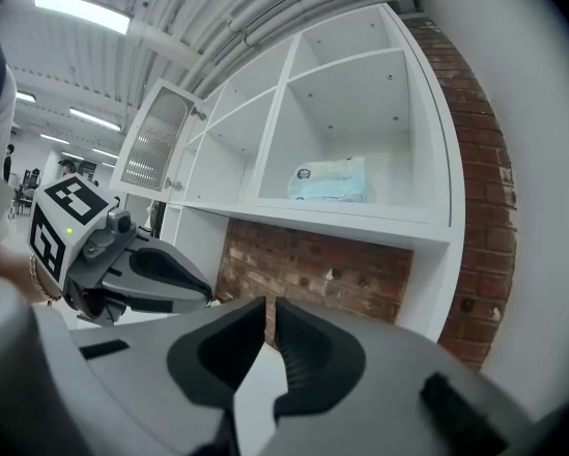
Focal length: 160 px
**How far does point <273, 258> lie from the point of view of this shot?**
Along the camera's viewing axis, point <273, 258> is 62.4 cm out.

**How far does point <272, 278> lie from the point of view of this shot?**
Along the camera's viewing axis, point <272, 278> is 61.4 cm out.

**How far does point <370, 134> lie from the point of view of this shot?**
Along the camera's viewing axis, point <370, 134> is 39.8 cm out.

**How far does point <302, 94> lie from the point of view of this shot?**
Along the camera's viewing axis, point <302, 94> is 31.3 cm out.

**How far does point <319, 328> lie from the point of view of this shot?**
Along the camera's viewing axis, point <319, 328> is 7.1 cm out.

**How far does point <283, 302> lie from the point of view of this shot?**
Along the camera's viewing axis, point <283, 302> is 10.5 cm out.

